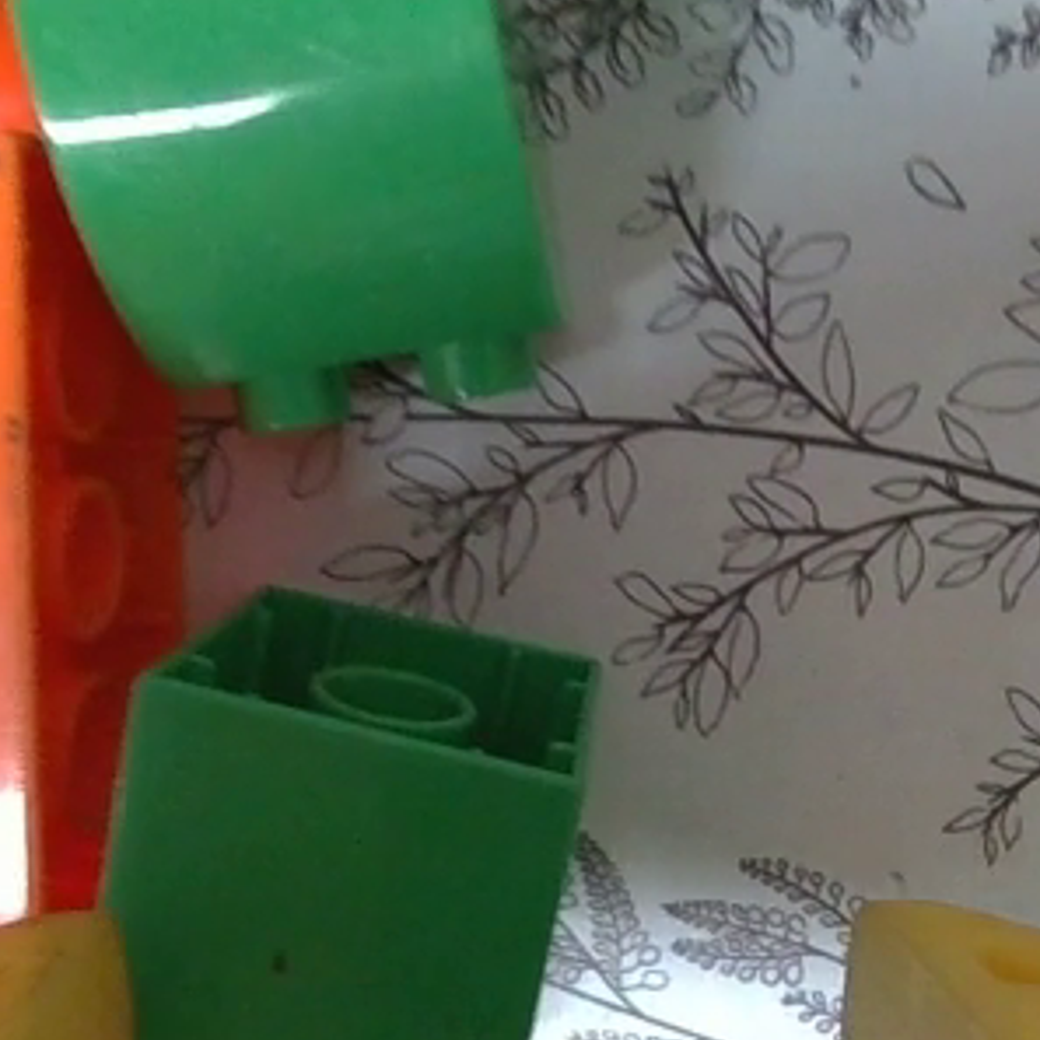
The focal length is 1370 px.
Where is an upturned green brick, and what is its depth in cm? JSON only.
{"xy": [341, 957], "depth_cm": 9.2}
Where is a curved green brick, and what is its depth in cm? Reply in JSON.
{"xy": [292, 138], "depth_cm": 9.1}
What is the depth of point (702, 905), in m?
0.122
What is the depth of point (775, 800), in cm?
12.0
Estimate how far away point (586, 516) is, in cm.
12.0
